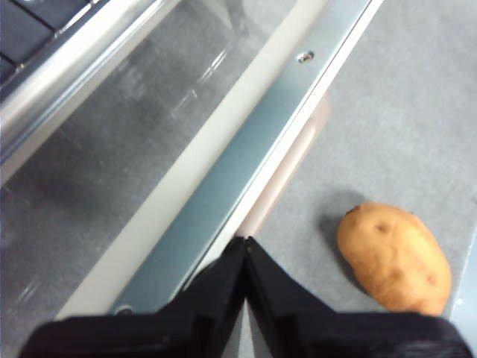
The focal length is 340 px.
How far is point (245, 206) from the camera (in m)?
0.114
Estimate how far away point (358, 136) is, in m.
0.299
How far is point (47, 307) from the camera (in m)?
0.214
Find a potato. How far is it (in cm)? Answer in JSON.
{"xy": [396, 259], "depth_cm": 23.6}
